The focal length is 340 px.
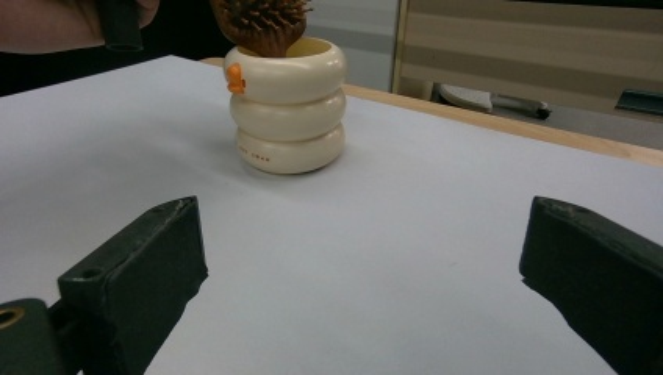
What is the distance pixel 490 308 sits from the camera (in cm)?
19.1

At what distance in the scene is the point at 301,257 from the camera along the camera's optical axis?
0.731 ft

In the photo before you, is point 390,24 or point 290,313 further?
point 390,24

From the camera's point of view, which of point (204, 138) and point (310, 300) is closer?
point (310, 300)

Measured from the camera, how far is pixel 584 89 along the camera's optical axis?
3.816ft

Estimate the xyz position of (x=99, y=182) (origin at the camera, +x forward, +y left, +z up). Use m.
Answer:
(0.292, 0.200, 0.005)

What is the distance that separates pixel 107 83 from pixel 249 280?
0.458m

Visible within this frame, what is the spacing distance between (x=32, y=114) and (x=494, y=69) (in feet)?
4.485

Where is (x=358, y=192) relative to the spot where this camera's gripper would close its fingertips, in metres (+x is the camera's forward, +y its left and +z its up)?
(0.169, -0.014, 0.002)

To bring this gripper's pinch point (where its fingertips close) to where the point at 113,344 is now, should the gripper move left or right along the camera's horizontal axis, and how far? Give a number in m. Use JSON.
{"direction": "left", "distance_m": 0.046}

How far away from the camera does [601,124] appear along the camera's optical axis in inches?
68.34

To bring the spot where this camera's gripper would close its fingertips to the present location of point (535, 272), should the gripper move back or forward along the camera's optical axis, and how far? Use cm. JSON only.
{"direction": "back", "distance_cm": 2.7}

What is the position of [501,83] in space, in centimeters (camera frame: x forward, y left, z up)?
(130.0, -65.5, 39.9)

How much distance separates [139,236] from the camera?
6.7 centimetres

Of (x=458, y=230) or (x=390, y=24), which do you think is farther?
(x=390, y=24)

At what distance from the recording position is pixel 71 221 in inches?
9.83

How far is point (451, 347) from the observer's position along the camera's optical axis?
0.565 feet

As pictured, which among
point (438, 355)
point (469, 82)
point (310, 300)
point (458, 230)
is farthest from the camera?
point (469, 82)

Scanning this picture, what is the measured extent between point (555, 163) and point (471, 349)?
0.232 meters

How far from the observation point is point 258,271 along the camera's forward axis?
0.698ft

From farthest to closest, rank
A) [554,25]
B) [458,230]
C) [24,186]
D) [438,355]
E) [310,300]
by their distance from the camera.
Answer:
[554,25]
[24,186]
[458,230]
[310,300]
[438,355]

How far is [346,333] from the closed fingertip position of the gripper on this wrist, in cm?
9.7

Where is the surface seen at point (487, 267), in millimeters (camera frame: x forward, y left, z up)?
(215, -99, -51)

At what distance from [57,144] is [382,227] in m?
0.342

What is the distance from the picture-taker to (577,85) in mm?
1165

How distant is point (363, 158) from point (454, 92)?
1.721 metres

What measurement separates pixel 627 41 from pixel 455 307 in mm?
1296
